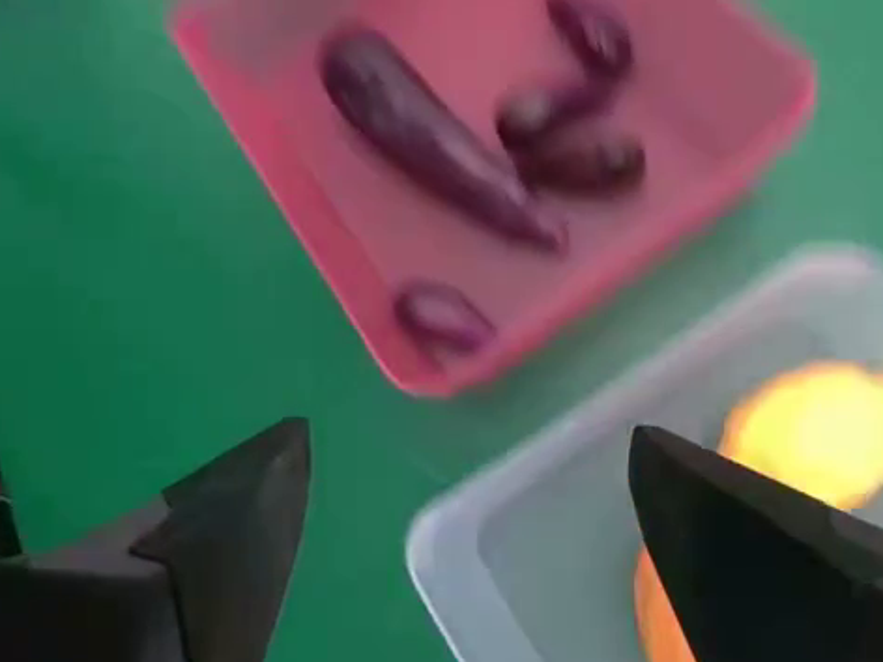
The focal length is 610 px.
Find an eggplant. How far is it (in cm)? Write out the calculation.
Location: (382, 94)
Opposite edges: (411, 178), (465, 126)
Size in pixels = √((465 - 411)² + (178 - 126)²) = 75 px
True size ≈ 3.6 cm
Distance = focal length · true size / size in pixels = 610 · 3.6 / 75 = 29.3 cm
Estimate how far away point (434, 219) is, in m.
0.314
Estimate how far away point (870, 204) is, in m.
0.253
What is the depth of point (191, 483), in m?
0.076
